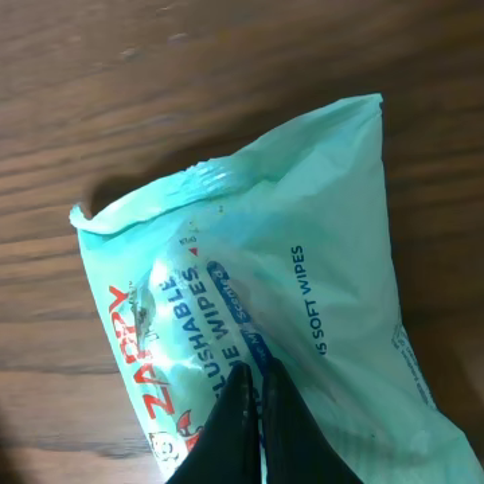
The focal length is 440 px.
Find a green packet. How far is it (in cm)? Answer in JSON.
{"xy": [235, 254], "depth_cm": 9.5}
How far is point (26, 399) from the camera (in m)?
0.132
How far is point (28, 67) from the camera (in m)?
0.123
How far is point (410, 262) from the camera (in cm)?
10.9
